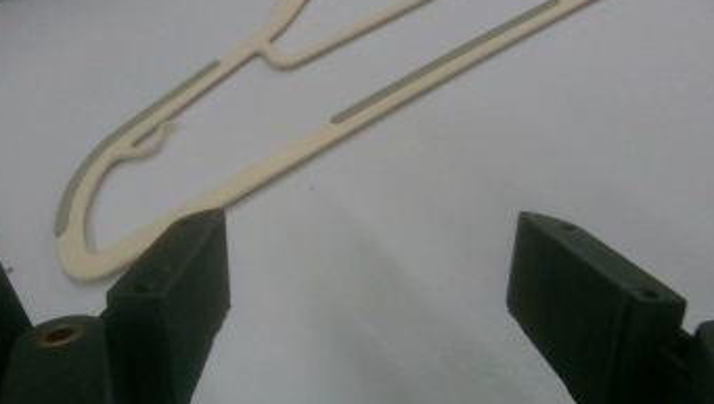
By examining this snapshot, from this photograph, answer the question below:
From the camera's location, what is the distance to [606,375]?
0.074 meters

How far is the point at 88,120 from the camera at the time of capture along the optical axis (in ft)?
0.748

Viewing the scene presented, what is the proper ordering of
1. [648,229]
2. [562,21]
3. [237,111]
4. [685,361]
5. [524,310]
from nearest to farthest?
[685,361]
[524,310]
[648,229]
[237,111]
[562,21]

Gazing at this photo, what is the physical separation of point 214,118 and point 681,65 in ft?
0.774

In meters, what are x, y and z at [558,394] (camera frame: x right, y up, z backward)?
(0.070, -0.067, -0.162)

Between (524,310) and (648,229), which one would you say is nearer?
(524,310)

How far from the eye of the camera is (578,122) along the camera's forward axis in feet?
0.725

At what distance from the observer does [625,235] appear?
0.630ft

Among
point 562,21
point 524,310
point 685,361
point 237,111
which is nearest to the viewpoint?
point 685,361

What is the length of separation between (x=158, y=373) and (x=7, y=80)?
26.2 cm

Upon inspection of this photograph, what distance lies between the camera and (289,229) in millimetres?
195

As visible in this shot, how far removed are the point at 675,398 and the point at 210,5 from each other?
0.936 ft

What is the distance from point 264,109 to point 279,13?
0.236 ft

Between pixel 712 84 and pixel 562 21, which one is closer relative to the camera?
pixel 712 84

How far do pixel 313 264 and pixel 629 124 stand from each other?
16.1 cm

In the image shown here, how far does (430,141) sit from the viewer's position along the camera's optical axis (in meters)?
0.217

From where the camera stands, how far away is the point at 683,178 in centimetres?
20.5

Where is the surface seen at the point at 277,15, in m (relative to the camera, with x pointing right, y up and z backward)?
(-0.047, 0.108, -0.263)

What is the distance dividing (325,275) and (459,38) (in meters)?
0.152

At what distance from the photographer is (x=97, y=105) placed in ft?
0.765

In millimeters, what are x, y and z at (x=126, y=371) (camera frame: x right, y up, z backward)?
(-35, -26, -66)

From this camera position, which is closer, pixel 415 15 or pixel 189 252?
pixel 189 252

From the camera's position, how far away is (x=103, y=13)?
0.886 ft
